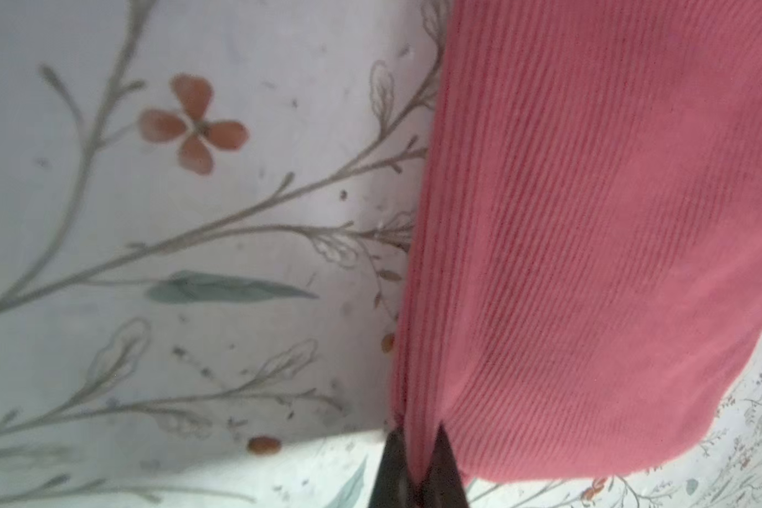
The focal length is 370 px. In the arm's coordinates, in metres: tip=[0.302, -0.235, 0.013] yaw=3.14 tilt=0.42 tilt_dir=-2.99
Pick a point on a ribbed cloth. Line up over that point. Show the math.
Ribbed cloth: pixel (711, 104)
Where the gripper would land: (406, 425)
Offset right in the image ~ 0.070 m
Offset up in the image ~ 0.076 m
Image right, in the arm's axes = (cos(yaw), sin(yaw)) = (cos(3.14), sin(3.14)) = (-1.000, 0.002)
Image up, in the arm's axes = (-sin(yaw), cos(yaw)) = (-0.002, -1.000)
Move = offset right * image right + offset up * image up = 0.070 * (-1.000, 0.002) + 0.076 * (-0.002, -1.000) = (-0.070, -0.076) m
New position = tip + move = (0.302, -0.235) + (-0.070, -0.076) = (0.232, -0.311) m
Length of the move = sqrt((-0.070)**2 + (-0.076)**2) = 0.103 m
Already lined up (within 0.02 m)? 0.103 >= 0.02, so no
